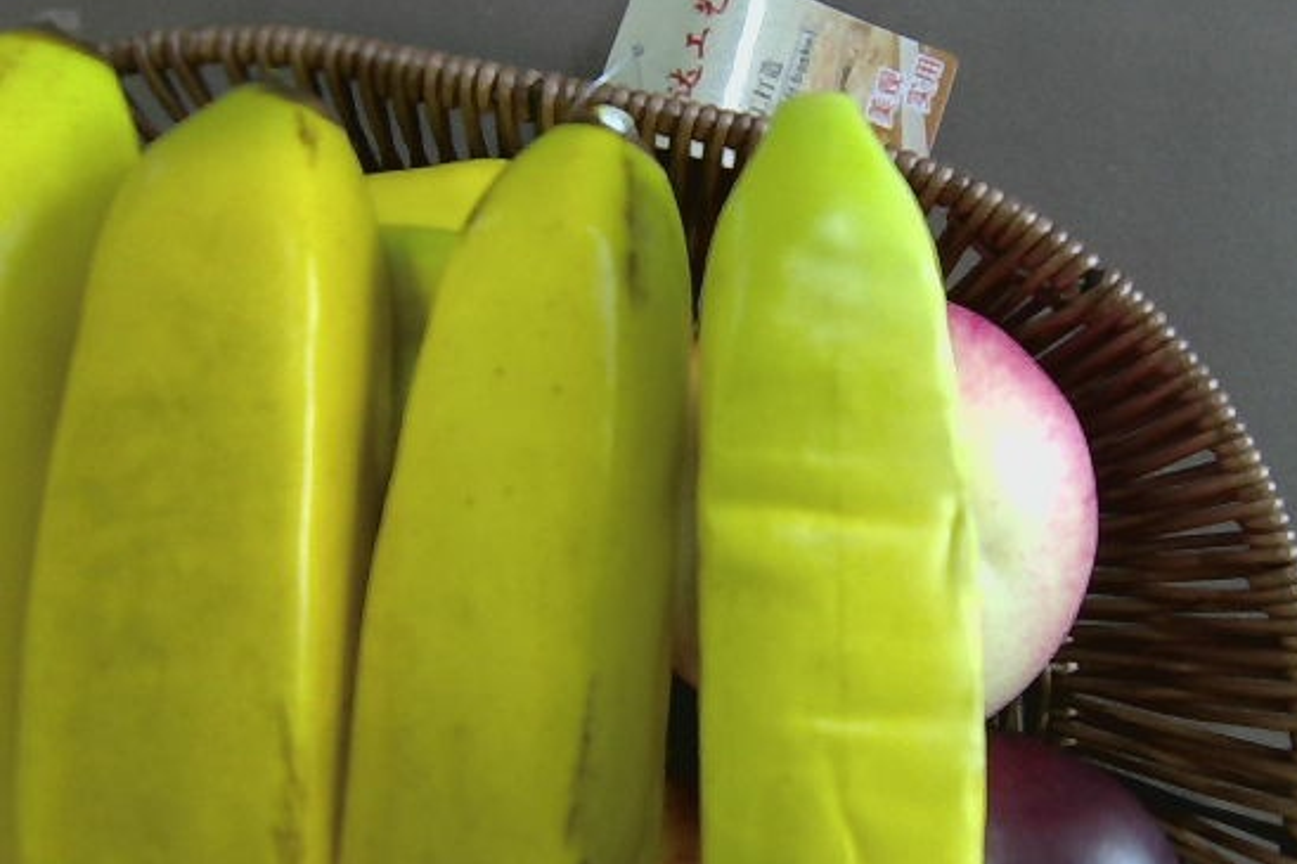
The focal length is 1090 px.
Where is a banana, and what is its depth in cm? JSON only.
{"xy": [223, 427], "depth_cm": 13.5}
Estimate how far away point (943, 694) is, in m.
0.116
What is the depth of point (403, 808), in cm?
13.3
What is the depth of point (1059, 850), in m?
0.178
